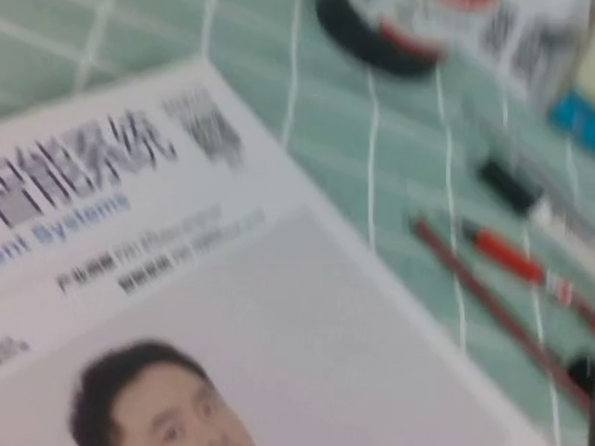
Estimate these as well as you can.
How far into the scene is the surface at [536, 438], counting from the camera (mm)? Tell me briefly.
From the lens, the surface at [536, 438] is about 362 millimetres away.
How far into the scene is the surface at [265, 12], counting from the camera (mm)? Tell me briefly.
From the lens, the surface at [265, 12] is about 468 millimetres away.
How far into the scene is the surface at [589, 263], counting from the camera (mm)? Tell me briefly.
From the lens, the surface at [589, 263] is about 471 millimetres away.
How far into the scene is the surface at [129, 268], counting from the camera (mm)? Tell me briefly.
From the lens, the surface at [129, 268] is about 313 millimetres away.
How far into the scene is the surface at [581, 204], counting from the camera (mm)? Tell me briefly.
From the lens, the surface at [581, 204] is about 506 millimetres away.
